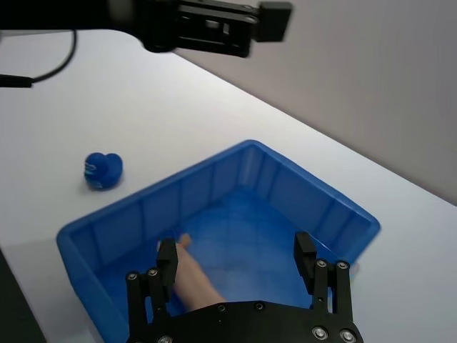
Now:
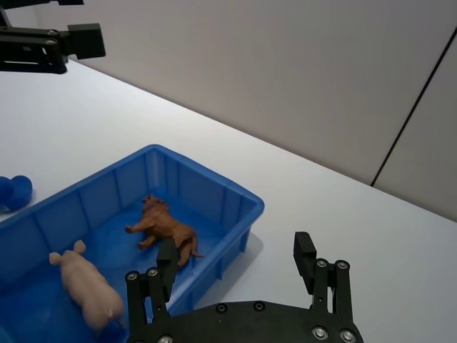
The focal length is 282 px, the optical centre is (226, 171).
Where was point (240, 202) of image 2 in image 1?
[348, 218]
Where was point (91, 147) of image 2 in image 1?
[175, 133]
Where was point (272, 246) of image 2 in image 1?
[370, 271]
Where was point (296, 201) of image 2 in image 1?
[393, 223]
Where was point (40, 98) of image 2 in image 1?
[126, 78]
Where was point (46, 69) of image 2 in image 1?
[227, 51]
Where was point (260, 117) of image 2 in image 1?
[353, 124]
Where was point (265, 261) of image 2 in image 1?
[363, 287]
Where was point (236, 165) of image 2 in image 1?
[324, 173]
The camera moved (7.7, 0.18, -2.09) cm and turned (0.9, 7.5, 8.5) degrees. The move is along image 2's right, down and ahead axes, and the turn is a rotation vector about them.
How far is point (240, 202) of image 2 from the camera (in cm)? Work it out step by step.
Match in image 1: (348, 218)
Lens distortion: small
Without the rotation = (348, 218) rotated by (-0.9, -7.5, -8.5) degrees = (312, 205)
Shift in x = 312 − 240 = 72 px
Pixels from centre = 312 − 226 = 86 px
Depth = (focal length × move right − pixels from centre × move ahead) ÷ shift = (282 × 7.7 − 86 × (-2.09)) ÷ 72 = (2171.4 − (-179.74)) ÷ 72 = 2351.14 ÷ 72 = 32.7 cm
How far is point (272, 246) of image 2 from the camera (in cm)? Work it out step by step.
Match in image 1: (370, 271)
Lens distortion: small
Without the rotation = (370, 271) rotated by (-0.9, -7.5, -8.5) degrees = (339, 251)
Shift in x = 339 − 272 = 67 px
Pixels from centre = 339 − 226 = 113 px
Depth = (focal length × move right − pixels from centre × move ahead) ÷ shift = (282 × 7.7 − 113 × (-2.09)) ÷ 67 = (2171.4 − (-236.17)) ÷ 67 = 2407.57 ÷ 67 = 35.9 cm
